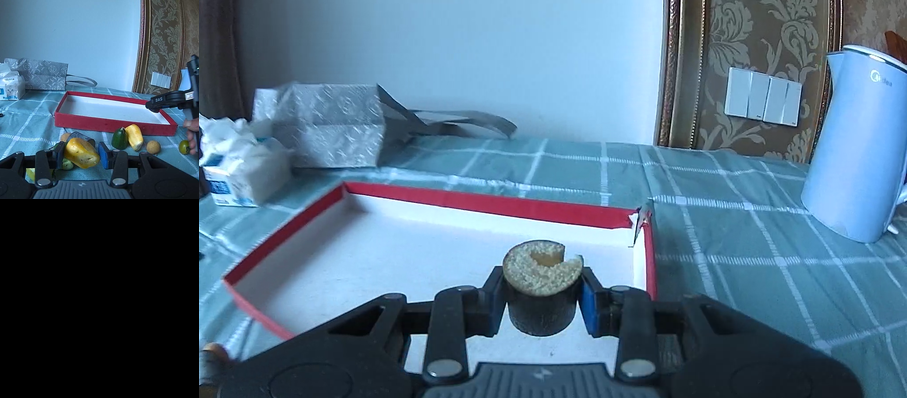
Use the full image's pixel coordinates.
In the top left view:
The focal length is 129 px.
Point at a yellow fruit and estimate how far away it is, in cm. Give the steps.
Pixel: (81, 154)
Opposite edges: (67, 143), (97, 164)
Size in the image = √((97 − 67)² + (164 − 143)²) = 37 px
True size ≈ 4.0 cm
Distance = focal length × true size ÷ size in the image = 129 × 4.0 ÷ 37 = 13.9 cm
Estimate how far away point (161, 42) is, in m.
0.633
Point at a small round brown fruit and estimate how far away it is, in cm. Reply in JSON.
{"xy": [153, 147], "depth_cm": 21.0}
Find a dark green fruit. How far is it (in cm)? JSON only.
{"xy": [119, 139], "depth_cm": 21.9}
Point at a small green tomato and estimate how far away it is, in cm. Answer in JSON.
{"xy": [184, 147], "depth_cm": 20.6}
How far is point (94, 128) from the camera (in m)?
0.271
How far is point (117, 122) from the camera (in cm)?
26.1
